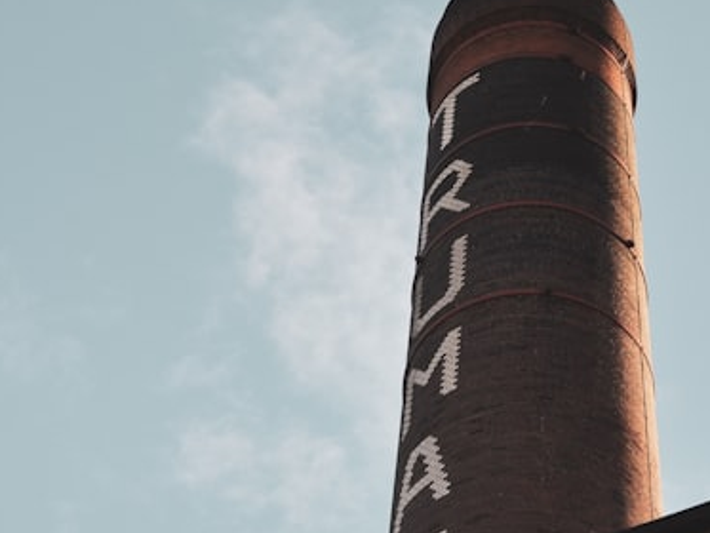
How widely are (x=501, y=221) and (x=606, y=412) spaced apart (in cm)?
219

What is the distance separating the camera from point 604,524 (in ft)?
44.8

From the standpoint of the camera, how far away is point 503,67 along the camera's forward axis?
17.8 metres

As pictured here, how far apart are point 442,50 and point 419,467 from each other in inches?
225

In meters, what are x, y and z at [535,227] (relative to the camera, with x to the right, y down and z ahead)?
(1.49, -0.33, 15.79)

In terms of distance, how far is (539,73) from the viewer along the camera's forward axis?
1758 centimetres

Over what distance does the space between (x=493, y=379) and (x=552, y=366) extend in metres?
0.46

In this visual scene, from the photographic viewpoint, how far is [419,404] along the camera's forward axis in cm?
1511

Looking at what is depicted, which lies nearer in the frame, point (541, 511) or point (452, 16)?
point (541, 511)

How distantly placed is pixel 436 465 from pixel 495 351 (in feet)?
3.56

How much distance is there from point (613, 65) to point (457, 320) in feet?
13.7

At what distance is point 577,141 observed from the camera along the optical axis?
662 inches

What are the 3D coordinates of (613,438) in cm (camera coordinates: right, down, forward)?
(192, 127, 1434)

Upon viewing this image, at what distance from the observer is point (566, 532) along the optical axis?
13.4 meters

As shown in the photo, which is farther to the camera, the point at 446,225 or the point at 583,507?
the point at 446,225

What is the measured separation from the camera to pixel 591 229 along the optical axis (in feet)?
52.5

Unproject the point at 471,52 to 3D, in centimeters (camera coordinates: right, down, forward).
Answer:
(113, -208, 1832)

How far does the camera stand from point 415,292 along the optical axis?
1650 cm

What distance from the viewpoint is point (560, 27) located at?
59.3 feet

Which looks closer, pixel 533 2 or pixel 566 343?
pixel 566 343

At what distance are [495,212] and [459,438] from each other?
101 inches
